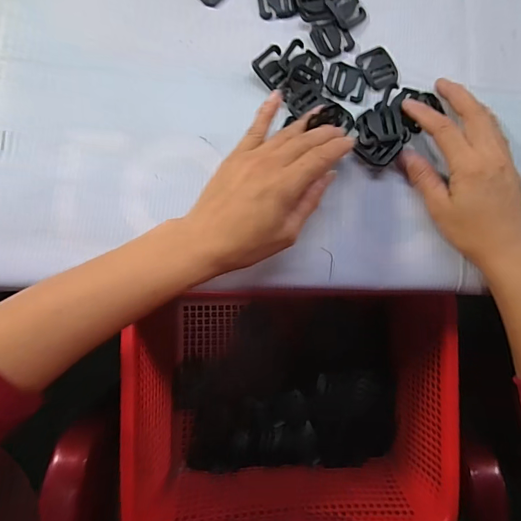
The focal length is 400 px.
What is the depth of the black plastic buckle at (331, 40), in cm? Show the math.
Opposite edges: (311, 39), (353, 40)
Actual size ≈ 3.7 cm
Size in pixels = √((353 - 311)² + (40 - 39)²) = 42 px
Depth = focal length · actual size / size in pixels = 400 · 3.7 / 42 = 35.2 cm
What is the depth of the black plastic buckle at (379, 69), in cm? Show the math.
Opposite edges: (368, 50), (390, 89)
Actual size ≈ 3.8 cm
Size in pixels = √((390 - 368)² + (89 - 50)²) = 45 px
Depth = focal length · actual size / size in pixels = 400 · 3.8 / 45 = 33.8 cm
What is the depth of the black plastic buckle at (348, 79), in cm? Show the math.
Opposite edges: (326, 76), (366, 87)
Actual size ≈ 3.5 cm
Size in pixels = √((366 - 326)² + (87 - 76)²) = 41 px
Depth = focal length · actual size / size in pixels = 400 · 3.5 / 41 = 34.1 cm
